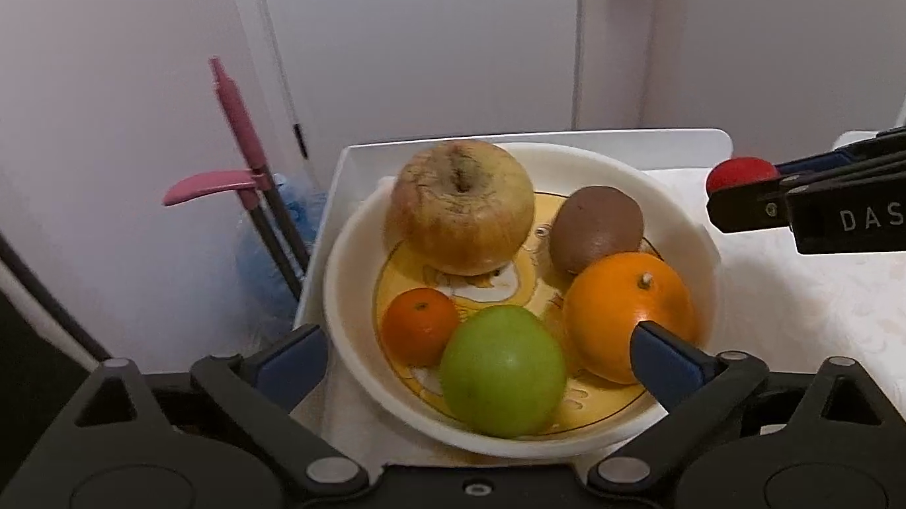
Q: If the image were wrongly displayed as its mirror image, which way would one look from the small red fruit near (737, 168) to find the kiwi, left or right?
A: Right
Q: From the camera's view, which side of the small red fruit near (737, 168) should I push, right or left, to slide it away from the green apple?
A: Left
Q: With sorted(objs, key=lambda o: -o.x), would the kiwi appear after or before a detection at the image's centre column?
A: Before
